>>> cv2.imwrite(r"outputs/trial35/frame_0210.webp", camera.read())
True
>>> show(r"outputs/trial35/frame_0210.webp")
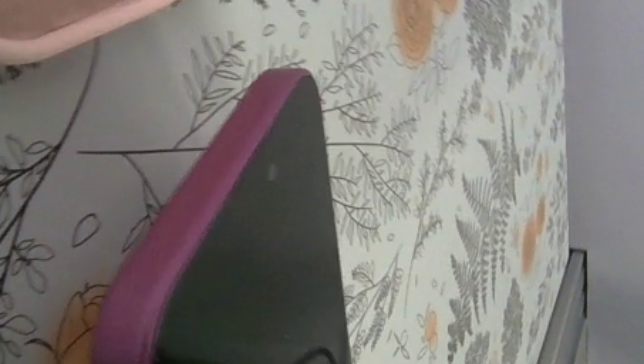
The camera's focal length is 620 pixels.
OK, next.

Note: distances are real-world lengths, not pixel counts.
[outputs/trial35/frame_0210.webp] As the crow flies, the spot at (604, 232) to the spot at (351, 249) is 52.0 centimeters.
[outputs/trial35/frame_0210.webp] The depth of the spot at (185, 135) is 12.6 centimeters.
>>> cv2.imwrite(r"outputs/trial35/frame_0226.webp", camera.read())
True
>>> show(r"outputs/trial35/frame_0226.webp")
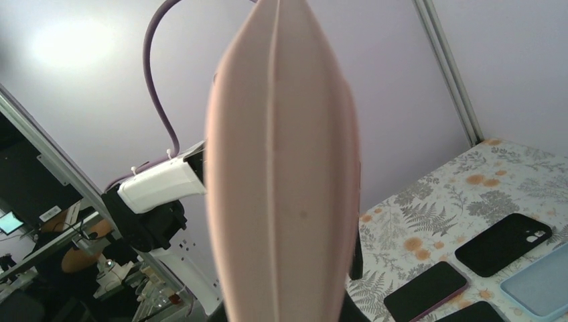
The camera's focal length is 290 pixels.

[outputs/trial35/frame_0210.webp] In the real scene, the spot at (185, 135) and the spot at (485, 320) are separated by 26.5 centimeters, point to point.
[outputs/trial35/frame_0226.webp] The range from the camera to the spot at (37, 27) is 66.9 centimeters.
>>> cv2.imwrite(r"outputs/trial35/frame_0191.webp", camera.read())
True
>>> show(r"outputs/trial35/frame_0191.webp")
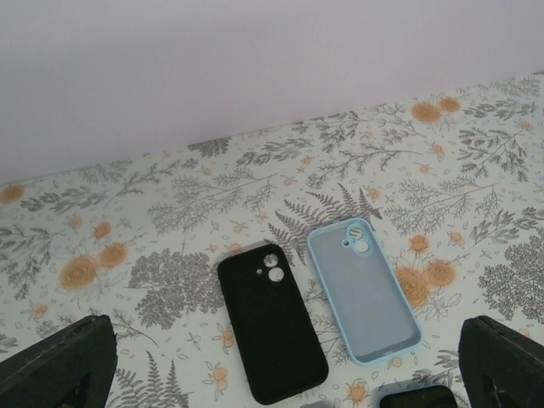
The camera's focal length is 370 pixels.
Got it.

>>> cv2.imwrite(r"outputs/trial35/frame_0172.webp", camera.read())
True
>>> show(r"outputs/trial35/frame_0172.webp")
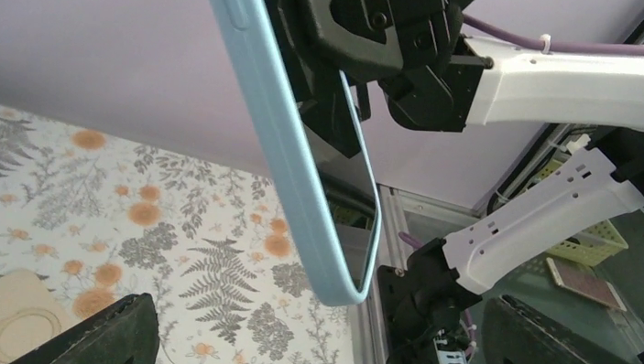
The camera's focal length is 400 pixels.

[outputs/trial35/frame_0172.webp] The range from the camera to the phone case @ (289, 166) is 10.0 centimeters.
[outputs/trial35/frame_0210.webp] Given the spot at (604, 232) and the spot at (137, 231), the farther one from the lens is the spot at (604, 232).
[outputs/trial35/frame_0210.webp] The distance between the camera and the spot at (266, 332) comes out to 9.8 centimeters.
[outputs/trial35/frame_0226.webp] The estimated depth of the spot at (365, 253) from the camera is 70.5 centimeters.
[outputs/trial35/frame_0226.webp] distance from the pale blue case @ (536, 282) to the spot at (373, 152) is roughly 48.4 centimeters
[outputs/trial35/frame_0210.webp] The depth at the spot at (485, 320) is 34.7 centimeters.
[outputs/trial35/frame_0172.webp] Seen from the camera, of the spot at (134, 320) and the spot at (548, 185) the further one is the spot at (548, 185).
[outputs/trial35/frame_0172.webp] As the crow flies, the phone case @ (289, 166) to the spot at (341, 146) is 5.8 centimeters.
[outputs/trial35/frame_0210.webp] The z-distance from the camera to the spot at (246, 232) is 9.0 centimeters.
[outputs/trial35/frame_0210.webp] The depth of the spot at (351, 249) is 19.7 centimeters.
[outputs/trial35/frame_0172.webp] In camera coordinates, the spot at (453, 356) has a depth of 56.6 centimeters.
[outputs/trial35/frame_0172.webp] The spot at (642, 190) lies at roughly 35.9 centimeters from the camera.
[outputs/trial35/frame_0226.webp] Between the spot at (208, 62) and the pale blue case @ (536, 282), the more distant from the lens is the spot at (208, 62).
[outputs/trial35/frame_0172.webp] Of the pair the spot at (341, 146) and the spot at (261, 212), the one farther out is the spot at (261, 212).
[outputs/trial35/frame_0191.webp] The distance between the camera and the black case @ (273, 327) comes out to 37.2 centimeters.
